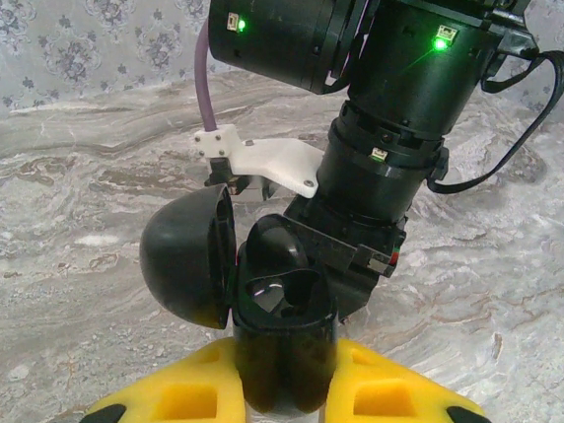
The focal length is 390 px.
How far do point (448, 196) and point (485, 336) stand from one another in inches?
6.86

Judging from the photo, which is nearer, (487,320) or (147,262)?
(147,262)

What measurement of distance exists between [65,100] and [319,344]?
52.2 centimetres

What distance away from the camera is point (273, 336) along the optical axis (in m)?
0.06

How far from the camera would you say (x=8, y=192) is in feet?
1.13

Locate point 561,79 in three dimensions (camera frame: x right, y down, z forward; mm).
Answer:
(121, -57, 168)

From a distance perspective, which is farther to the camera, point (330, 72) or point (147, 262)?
point (330, 72)

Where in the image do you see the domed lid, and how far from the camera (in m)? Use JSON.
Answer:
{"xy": [183, 270], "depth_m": 0.065}

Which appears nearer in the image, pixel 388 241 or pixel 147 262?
pixel 147 262

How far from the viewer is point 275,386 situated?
0.223ft

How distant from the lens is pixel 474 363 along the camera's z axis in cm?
27.2

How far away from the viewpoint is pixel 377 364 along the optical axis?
7.3cm

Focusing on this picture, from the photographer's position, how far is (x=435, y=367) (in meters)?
0.27

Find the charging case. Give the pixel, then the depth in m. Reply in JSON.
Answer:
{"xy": [284, 324], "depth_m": 0.065}

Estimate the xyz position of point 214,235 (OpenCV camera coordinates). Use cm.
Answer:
(-1.3, 0.4, 7.2)

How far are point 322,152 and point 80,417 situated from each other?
21.5cm

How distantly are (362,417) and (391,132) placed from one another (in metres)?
0.15

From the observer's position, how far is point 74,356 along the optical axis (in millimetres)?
241

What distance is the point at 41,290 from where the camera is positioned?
0.898 ft
